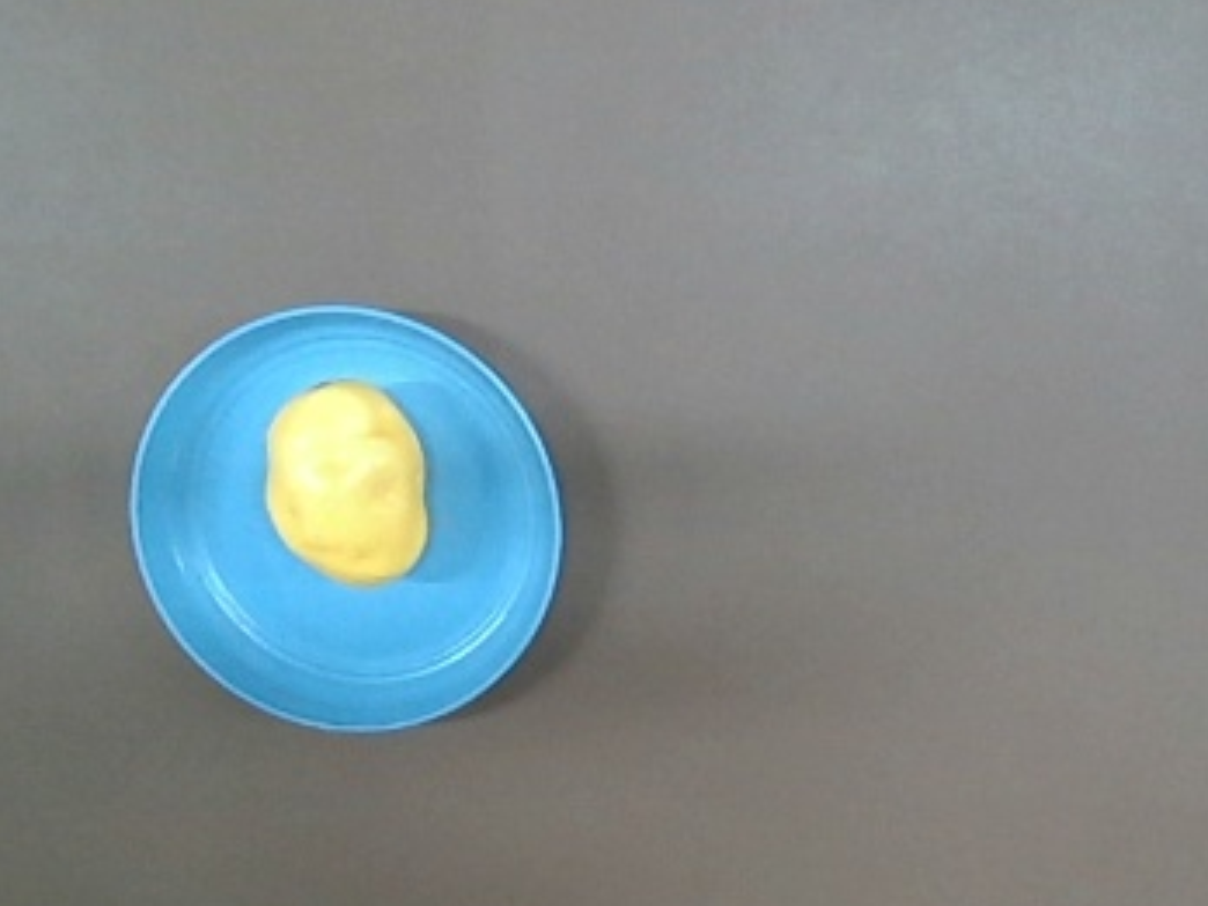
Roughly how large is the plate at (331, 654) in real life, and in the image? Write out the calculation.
Physical span ~ 19.5 cm
Edges: (133, 518), (560, 518)
Span in pixels = 560 - 133 = 427 px
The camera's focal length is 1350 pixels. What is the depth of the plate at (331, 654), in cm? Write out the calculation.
Depth = focal length * physical span / span in pixels = 1350 * 19.5 / 427 = 61.7 cm
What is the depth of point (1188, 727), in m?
0.639
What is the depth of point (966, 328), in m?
0.608
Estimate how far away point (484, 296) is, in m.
0.609
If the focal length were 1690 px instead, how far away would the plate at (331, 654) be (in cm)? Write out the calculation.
Depth = focal length * physical span / span in pixels = 1690 * 19.5 / 427 = 77.2 cm
